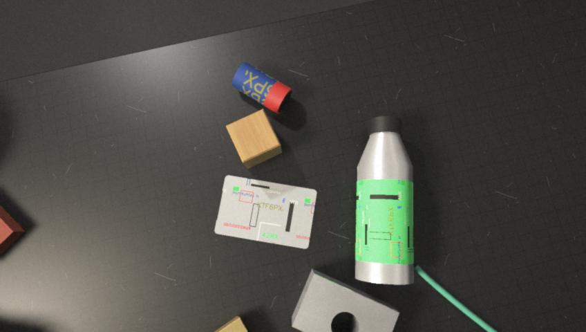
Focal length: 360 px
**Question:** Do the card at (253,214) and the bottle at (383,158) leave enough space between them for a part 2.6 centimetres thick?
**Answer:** Yep

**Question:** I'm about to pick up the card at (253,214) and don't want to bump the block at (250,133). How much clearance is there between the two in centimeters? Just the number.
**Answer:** 0.9

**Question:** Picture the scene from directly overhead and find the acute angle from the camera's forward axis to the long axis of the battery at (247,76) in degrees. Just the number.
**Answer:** 58

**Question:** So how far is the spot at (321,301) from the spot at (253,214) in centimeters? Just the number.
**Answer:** 9.6

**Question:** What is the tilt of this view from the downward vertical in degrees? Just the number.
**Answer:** 9

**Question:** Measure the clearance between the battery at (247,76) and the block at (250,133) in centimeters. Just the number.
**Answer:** 0.8

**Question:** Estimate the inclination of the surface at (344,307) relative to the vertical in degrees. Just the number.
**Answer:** 90

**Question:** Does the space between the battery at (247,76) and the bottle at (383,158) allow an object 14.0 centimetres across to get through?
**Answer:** Nope

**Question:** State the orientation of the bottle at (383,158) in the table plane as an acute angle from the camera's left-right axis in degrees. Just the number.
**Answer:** 87

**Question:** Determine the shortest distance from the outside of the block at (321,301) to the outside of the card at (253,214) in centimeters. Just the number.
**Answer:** 1.8

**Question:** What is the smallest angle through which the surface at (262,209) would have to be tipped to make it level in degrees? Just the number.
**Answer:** 0

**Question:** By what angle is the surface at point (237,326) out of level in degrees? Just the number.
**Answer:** 18

